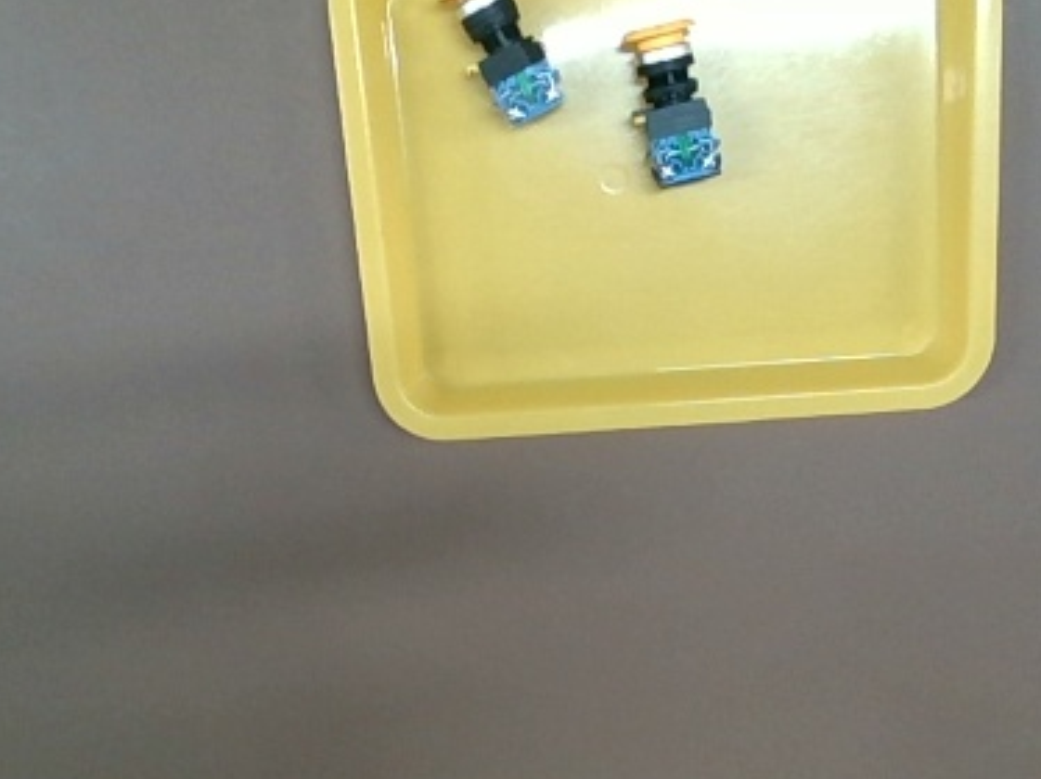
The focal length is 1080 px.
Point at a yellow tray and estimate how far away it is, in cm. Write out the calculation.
Location: (552, 293)
Endpoints: (352, 188), (998, 137)
Apparent span = sqrt((998 - 352)^2 + (188 - 137)^2) = 648 px
True span ≈ 33.1 cm
Depth = focal length * true span / apparent span = 1080 * 33.1 / 648 = 55.2 cm
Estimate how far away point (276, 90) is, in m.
0.570
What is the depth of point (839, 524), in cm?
62.1
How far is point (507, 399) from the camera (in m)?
0.595
